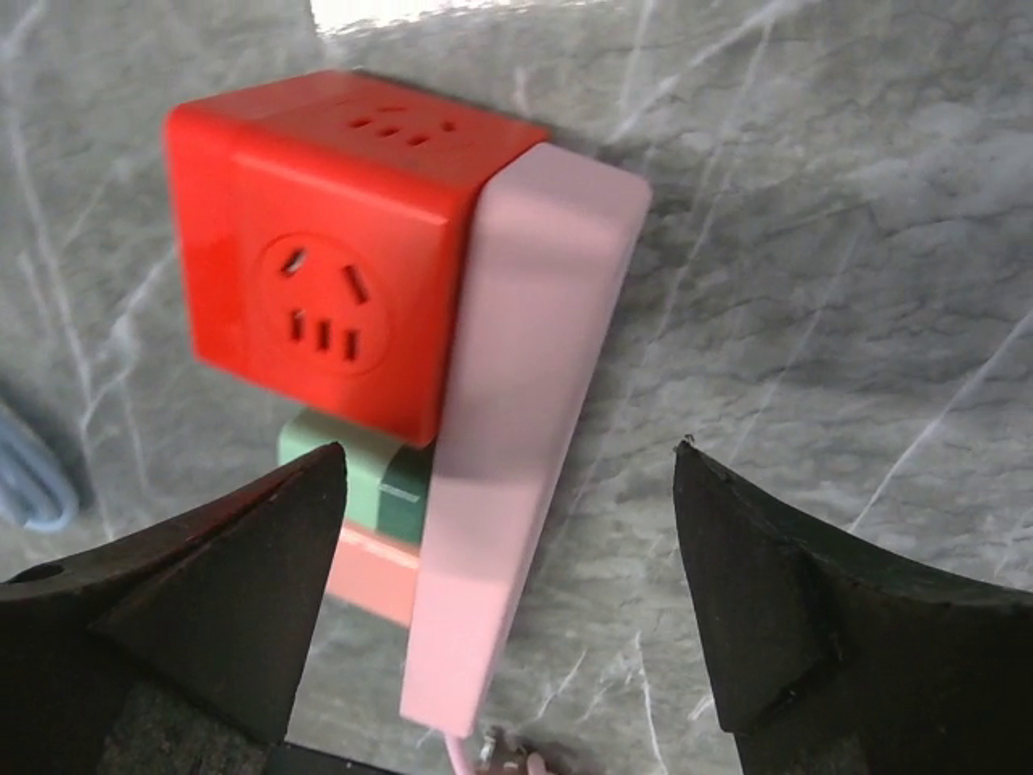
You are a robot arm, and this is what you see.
Question: If the image were rotated 180 degrees, which side of the strip would the red cube at (323, 305) be on, right or left?
Answer: right

Question: To tow the red cube at (323, 305) further from the centre of the photo, which side of it should the rope be tied to, right or left?
Answer: left

Question: Cropping away the upper part of the picture bit by bit, which of the strip or the red cube at (323, 305) is the last to remain?
Answer: the strip

